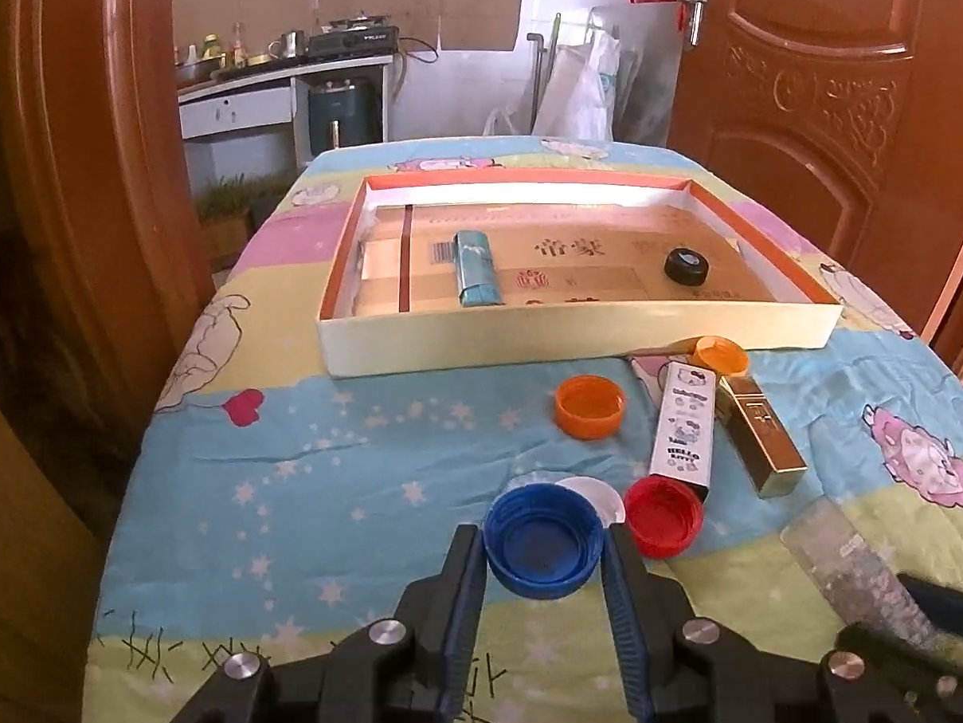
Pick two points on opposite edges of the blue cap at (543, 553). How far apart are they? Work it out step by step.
Actual size: about 3.0 cm
Endpoints: (543, 484), (543, 599)
Size in the image = 599 - 484 = 115 px
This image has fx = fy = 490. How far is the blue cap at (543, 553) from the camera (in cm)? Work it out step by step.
Depth = focal length * actual size / size in the image = 490 * 3.0 / 115 = 12.8 cm
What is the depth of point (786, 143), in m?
0.71
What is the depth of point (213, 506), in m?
0.16
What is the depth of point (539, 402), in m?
0.22
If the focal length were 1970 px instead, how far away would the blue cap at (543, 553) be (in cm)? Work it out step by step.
Depth = focal length * actual size / size in the image = 1970 * 3.0 / 115 = 51.4 cm
